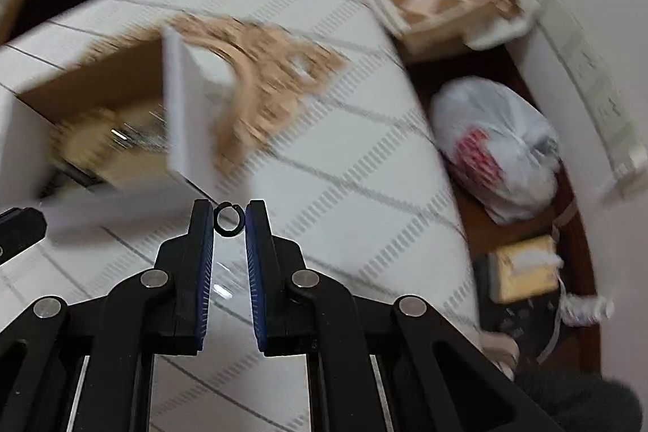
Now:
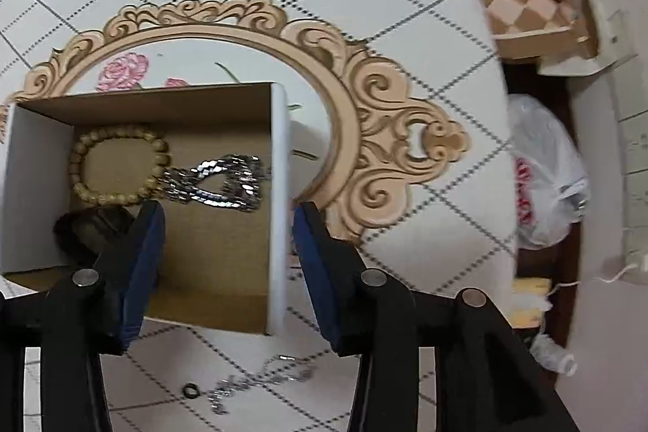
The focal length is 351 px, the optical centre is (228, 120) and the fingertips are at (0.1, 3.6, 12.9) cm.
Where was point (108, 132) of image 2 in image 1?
[75, 117]
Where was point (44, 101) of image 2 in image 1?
[28, 92]
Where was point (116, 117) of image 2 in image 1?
[79, 101]
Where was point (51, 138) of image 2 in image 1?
[33, 125]
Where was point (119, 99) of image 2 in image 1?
[76, 77]
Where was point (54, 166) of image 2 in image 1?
[35, 148]
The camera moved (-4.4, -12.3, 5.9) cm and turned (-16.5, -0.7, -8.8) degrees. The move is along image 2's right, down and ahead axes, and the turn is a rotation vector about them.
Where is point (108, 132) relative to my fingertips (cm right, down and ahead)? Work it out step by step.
In image 1: (75, 117)
Lens distortion: small
Corrected for the turn = (75, 117) rotated by (16.5, 0.7, 8.8) degrees = (82, -11)
Shift in y = -11 - 132 = -143 px
Pixels from centre = -11 - 120 = -131 px
Depth = (focal length * move down - pixels from centre * move ahead) / shift = (351 * (-12.3) - (-131) * 5.9) / (-143) = (-4317.3 - (-772.9)) / (-143) = -3544.4 / (-143) = 24.8 cm
Right of the camera ≈ -8.8 cm
Down from the camera ≈ 0.9 cm
From the fingertips = (right, down, depth) - fingertips = (-8.8, 0.9, 24.8) - (0.1, 3.6, 12.9) = (-8.9, -2.7, 11.9) cm
Is that point where the fingertips would close? no
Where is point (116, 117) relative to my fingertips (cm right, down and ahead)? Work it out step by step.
In image 1: (79, 101)
Lens distortion: small
Corrected for the turn = (79, 101) rotated by (16.5, 0.7, 8.8) degrees = (87, -29)
Shift in y = -29 - 117 = -146 px
Pixels from centre = -29 - 120 = -149 px
Depth = (focal length * move down - pixels from centre * move ahead) / shift = (351 * (-12.3) - (-149) * 5.9) / (-146) = (-4317.3 - (-879.1)) / (-146) = -3438.2 / (-146) = 23.5 cm
Right of the camera ≈ -7.8 cm
Down from the camera ≈ -0.2 cm
From the fingertips = (right, down, depth) - fingertips = (-7.8, -0.2, 23.5) - (0.1, 3.6, 12.9) = (-7.9, -3.8, 10.6) cm
Is that point where the fingertips would close? no
